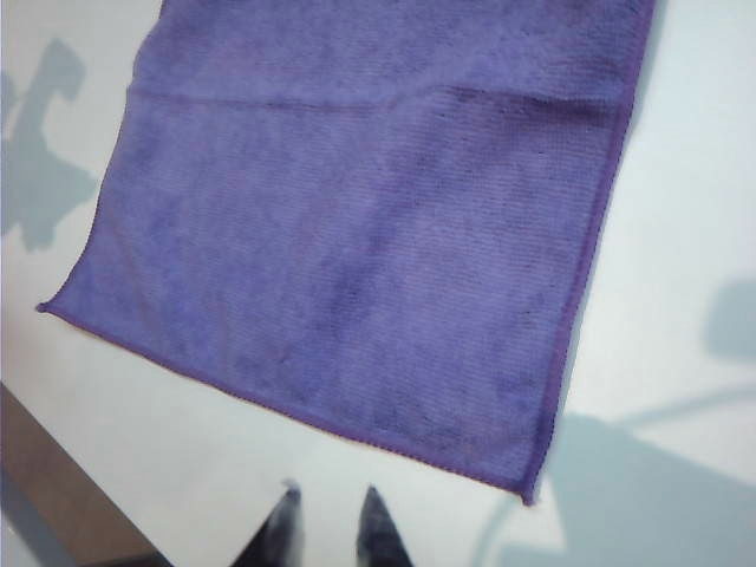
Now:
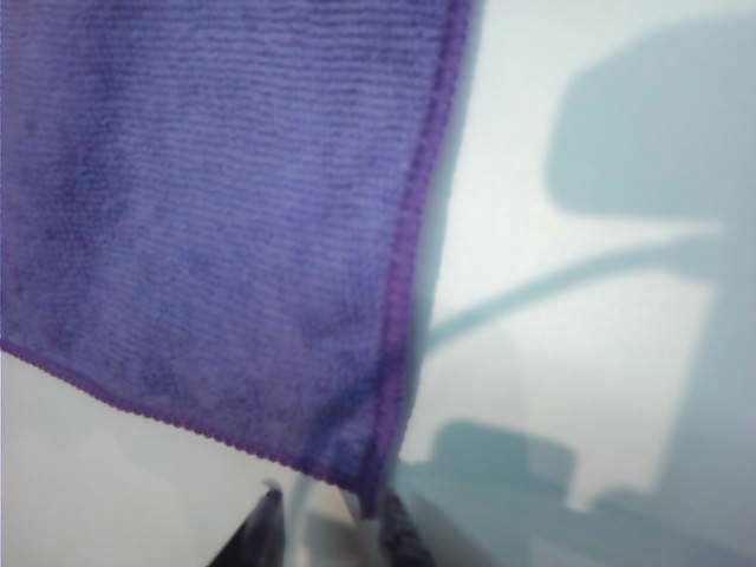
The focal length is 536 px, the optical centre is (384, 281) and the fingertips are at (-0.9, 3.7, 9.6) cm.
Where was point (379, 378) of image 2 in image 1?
[540, 419]
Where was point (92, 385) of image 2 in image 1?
[325, 423]
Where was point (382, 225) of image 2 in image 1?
[548, 333]
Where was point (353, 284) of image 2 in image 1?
[531, 363]
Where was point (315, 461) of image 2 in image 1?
[490, 472]
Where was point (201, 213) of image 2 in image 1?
[424, 321]
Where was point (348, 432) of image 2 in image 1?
[514, 453]
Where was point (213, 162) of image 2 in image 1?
[435, 294]
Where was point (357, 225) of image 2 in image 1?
[534, 332]
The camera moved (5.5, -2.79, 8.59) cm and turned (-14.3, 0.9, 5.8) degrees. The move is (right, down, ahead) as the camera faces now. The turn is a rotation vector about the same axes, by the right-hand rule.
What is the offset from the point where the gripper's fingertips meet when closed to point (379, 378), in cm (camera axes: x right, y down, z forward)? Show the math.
Same point in image 1: (540, 419)
Lens distortion: small
With the camera's turn undone = (540, 419) rotated by (14.3, -0.9, -5.8) degrees = (533, 267)
Disparity in x = 533 - 379 = 154 px
Pixels from centre = 533 - 384 = 149 px
Depth = (focal length * move right - pixels from centre * move ahead) / disparity = (536 * 5.5 - 149 * 8.59) / 154 = (2948 - 1279.91) / 154 = 1668.09 / 154 = 10.8 cm
Right of the camera = (x - centre x) * depth / focal length = (379 - 384) * 10.8 / 536 = -0.1 cm
Down from the camera = (y - centre y) * depth / focal length = (378 - 281) * 10.8 / 536 = 2.0 cm
From the fingertips = (right, down, depth) - fingertips = (-0.1, 2.0, 10.8) - (-0.9, 3.7, 9.6) = (0.8, -1.7, 1.2) cm
Between the fingers? no
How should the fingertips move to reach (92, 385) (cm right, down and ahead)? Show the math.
Same point in image 1: (325, 423)
Lens distortion: small
With the camera's turn undone = (325, 423) rotated by (14.3, -0.9, -5.8) degrees = (326, 292)
Disparity in x = 326 - 92 = 234 px
Pixels from centre = 326 - 384 = -58 px
Depth = (focal length * move right - pixels from centre * move ahead) / disparity = (536 * 5.5 - (-58) * 8.59) / 234 = (2948 - (-498.22)) / 234 = 3446.22 / 234 = 14.7 cm
Right of the camera = (x - centre x) * depth / focal length = (92 - 384) * 14.7 / 536 = -8.0 cm
Down from the camera = (y - centre y) * depth / focal length = (385 - 281) * 14.7 / 536 = 2.9 cm
From the fingertips = (right, down, depth) - fingertips = (-8.0, 2.9, 14.7) - (-0.9, 3.7, 9.6) = (-7.1, -0.8, 5.1) cm
Between the fingers? no
